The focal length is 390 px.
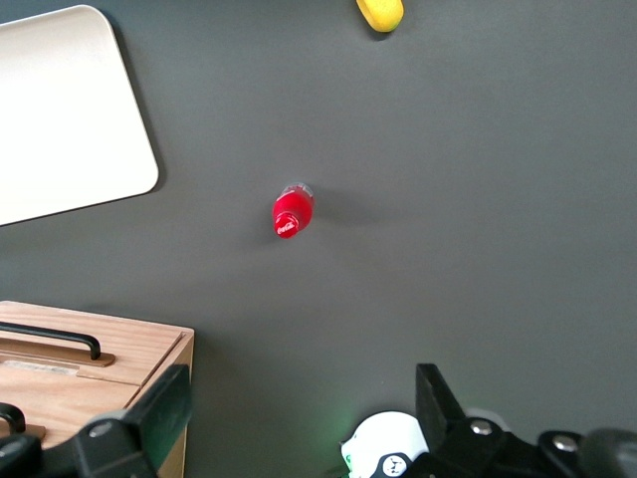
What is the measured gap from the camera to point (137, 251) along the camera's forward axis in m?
0.596

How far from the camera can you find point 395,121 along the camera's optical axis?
54.7 cm

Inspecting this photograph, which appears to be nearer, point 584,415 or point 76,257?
point 76,257

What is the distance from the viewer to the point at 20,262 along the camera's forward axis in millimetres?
599

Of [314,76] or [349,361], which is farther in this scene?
[349,361]

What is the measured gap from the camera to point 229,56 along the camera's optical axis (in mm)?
524

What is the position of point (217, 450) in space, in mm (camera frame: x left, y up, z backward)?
(193, -386, -696)

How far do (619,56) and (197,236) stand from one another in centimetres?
65.6

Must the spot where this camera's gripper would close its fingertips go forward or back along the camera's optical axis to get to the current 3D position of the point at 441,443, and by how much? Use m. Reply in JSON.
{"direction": "back", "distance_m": 0.057}

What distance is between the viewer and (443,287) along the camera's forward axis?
0.615 m

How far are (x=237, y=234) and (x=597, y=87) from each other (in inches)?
22.14

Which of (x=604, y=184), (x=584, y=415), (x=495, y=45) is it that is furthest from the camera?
(x=584, y=415)

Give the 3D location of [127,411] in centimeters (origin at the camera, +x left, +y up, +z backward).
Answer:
(5.7, -5.0, -11.0)

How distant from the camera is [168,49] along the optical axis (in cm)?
52.2

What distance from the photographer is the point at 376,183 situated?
57.1cm

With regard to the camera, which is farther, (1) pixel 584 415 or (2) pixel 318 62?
(1) pixel 584 415

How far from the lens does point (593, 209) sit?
584 millimetres

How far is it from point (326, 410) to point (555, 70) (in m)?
0.643

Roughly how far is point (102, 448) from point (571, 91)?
65.8cm

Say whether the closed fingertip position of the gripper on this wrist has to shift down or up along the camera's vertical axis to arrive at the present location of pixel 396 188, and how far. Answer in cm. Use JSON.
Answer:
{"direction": "up", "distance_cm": 12.9}

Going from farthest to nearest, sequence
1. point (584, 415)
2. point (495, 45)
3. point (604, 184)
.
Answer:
point (584, 415), point (604, 184), point (495, 45)

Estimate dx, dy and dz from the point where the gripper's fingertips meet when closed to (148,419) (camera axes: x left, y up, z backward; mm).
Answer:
(41, 1, 44)

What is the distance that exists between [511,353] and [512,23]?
508 millimetres

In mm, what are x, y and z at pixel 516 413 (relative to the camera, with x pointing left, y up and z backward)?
(-345, -312, -680)

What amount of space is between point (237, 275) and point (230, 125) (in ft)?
0.744

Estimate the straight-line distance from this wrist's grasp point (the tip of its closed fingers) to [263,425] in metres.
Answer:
0.605

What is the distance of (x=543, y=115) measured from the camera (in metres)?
0.547
